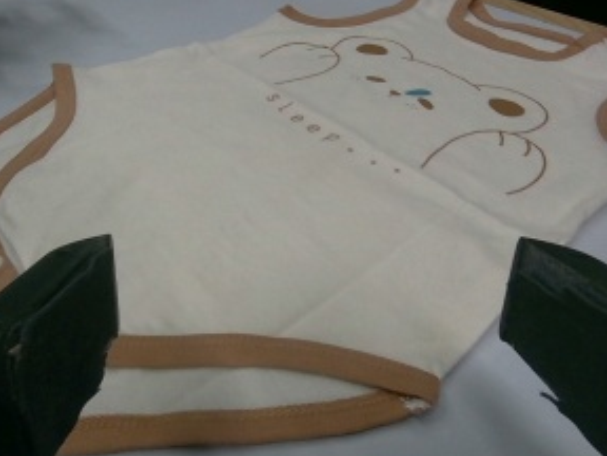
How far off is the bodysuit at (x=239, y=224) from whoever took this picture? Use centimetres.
Approx. 20.5 centimetres
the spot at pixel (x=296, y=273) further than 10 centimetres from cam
Yes
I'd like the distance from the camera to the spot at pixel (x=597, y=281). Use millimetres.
Approx. 77 millimetres
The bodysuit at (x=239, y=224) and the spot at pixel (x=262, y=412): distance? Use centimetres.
Approx. 8.7 centimetres
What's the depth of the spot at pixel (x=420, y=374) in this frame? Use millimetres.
Approx. 155 millimetres
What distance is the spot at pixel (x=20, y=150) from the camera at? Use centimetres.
Approx. 23.8 centimetres
